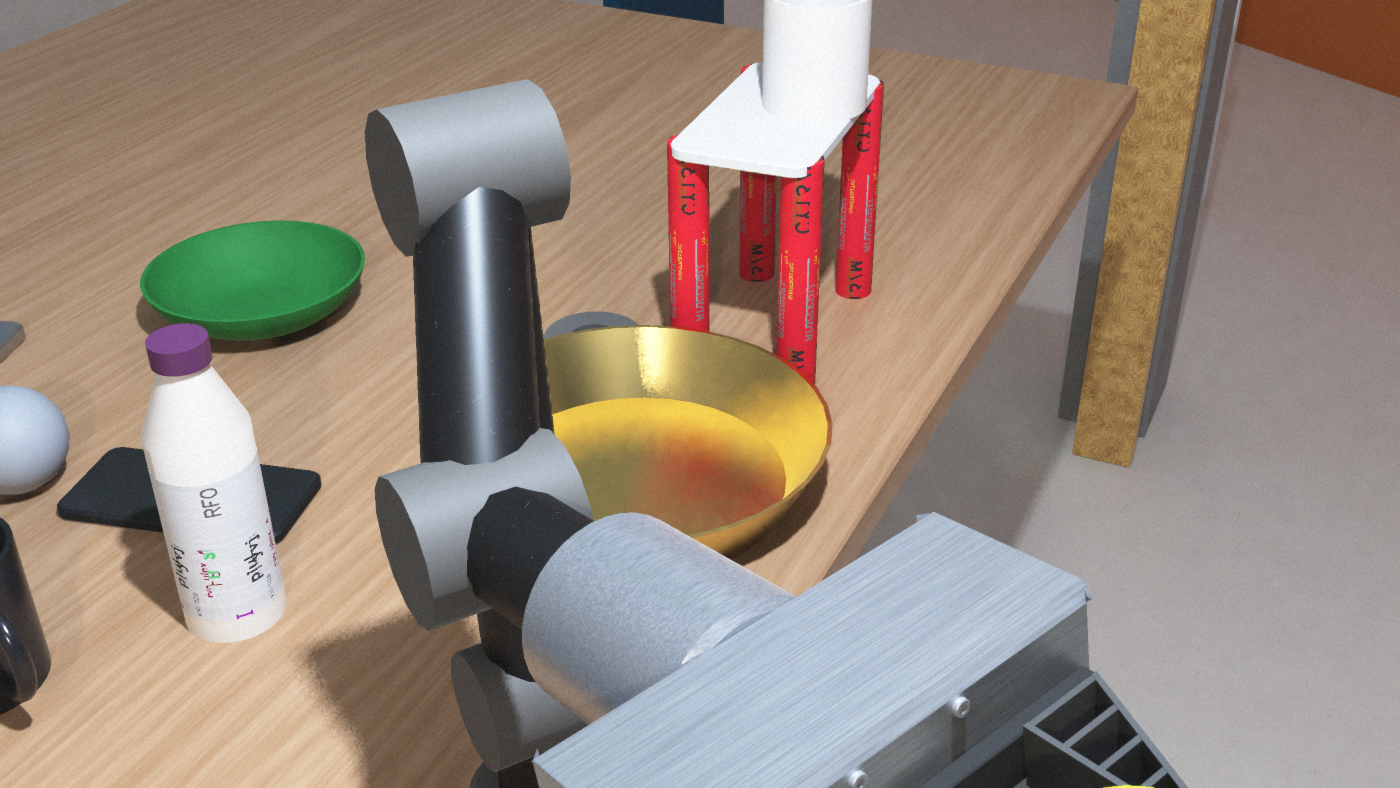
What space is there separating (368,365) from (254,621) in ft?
0.934

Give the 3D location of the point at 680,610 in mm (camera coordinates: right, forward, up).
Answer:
(-5, 397, -57)

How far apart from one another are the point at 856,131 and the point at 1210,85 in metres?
1.237

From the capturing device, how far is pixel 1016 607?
37.8cm

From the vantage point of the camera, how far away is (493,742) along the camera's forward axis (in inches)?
24.69

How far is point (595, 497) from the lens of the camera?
92.2 cm

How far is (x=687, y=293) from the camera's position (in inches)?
40.25

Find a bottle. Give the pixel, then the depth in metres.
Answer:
[209, 492], 0.766 metres

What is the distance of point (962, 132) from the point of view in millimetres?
1415

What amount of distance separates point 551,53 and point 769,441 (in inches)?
30.40

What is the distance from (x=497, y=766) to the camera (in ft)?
2.074

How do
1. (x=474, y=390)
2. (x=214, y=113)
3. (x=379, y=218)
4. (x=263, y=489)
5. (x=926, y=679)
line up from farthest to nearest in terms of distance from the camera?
(x=214, y=113), (x=379, y=218), (x=263, y=489), (x=474, y=390), (x=926, y=679)

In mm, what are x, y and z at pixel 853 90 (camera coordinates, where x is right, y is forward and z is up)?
(101, 998, 200)

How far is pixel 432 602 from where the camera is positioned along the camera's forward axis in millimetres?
479

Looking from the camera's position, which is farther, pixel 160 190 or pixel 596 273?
pixel 160 190

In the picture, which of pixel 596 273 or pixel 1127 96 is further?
pixel 1127 96

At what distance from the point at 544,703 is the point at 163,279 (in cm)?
63.1

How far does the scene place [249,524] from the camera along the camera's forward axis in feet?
2.593
